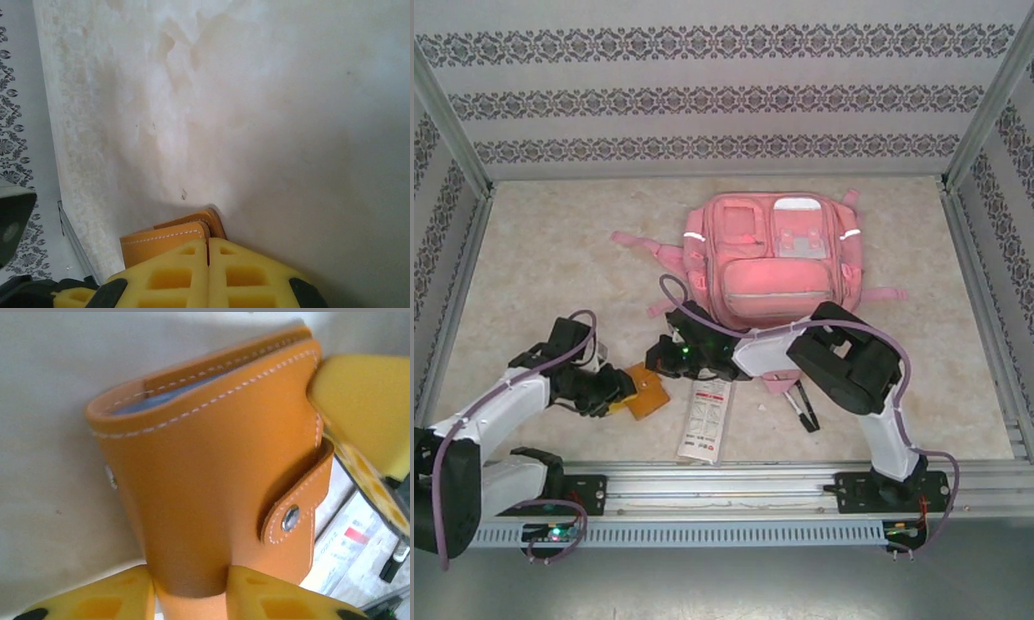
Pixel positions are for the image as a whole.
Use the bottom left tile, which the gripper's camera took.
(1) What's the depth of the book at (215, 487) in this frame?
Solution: That's 7.6 cm.
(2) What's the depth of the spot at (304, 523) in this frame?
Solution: That's 11.3 cm.
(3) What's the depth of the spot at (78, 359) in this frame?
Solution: That's 6.1 cm.
